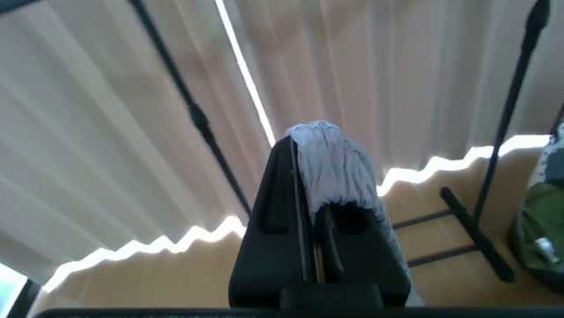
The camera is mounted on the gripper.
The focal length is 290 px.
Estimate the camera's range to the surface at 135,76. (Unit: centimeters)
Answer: 82.4
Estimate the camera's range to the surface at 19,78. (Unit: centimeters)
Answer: 78.6
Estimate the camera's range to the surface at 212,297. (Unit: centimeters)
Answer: 112.2
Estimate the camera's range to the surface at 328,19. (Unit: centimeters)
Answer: 77.5
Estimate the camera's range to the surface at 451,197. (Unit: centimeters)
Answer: 113.3
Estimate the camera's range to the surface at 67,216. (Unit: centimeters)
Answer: 116.0
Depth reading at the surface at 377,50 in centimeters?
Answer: 84.8
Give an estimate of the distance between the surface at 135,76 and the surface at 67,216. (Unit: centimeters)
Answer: 74.1
